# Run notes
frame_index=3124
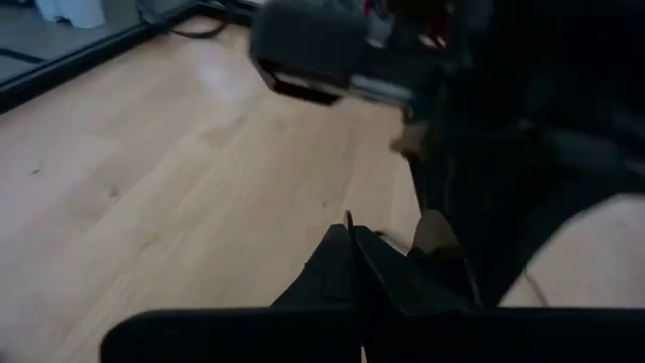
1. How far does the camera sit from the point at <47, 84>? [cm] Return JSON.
{"value_cm": 35.2}
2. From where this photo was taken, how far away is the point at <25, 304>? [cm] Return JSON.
{"value_cm": 19.9}
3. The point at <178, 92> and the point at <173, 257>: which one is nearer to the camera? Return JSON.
{"value": "point at <173, 257>"}
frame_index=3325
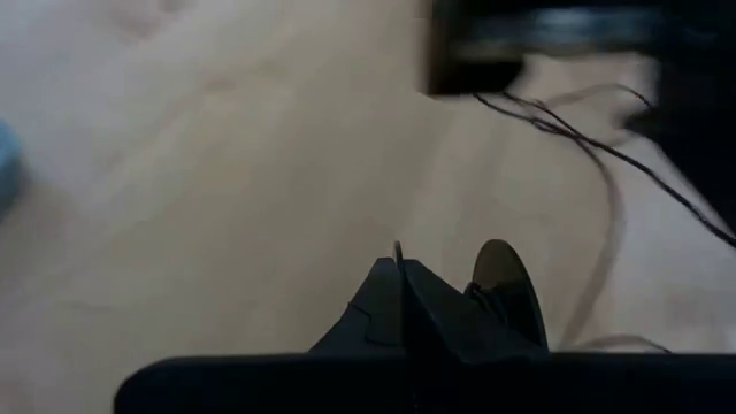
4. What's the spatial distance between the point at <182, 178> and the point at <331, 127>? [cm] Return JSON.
{"value_cm": 8.5}
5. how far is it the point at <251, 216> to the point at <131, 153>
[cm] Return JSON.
{"value_cm": 6.3}
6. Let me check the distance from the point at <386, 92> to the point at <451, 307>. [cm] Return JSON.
{"value_cm": 19.5}
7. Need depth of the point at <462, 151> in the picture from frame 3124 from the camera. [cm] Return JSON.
{"value_cm": 10.5}
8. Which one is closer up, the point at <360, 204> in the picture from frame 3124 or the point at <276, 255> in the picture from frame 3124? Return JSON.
{"value": "point at <276, 255> in the picture from frame 3124"}
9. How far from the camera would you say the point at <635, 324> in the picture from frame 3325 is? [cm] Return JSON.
{"value_cm": 21.9}
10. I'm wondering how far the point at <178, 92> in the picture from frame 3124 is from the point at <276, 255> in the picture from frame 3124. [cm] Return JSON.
{"value_cm": 25.7}
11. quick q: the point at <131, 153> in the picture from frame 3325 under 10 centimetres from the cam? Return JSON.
{"value": false}
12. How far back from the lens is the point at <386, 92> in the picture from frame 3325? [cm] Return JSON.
{"value_cm": 24.3}
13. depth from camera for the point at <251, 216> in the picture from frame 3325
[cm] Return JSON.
{"value_cm": 17.7}
